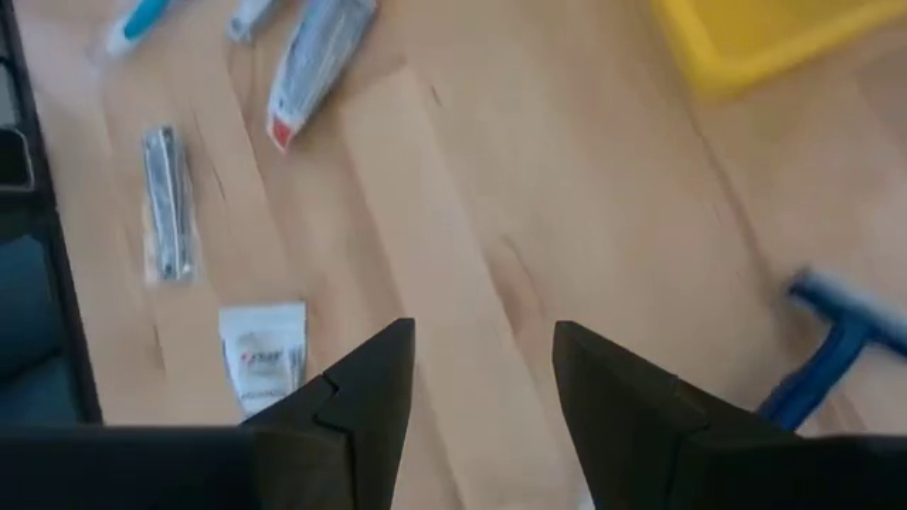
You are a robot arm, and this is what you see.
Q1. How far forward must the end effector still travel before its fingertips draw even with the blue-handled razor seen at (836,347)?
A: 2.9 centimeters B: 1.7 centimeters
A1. A: 2.9 centimeters

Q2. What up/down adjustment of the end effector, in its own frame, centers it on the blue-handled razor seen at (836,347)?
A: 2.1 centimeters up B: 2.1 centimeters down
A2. B: 2.1 centimeters down

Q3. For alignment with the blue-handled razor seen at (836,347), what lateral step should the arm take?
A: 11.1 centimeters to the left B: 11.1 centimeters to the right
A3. B: 11.1 centimeters to the right

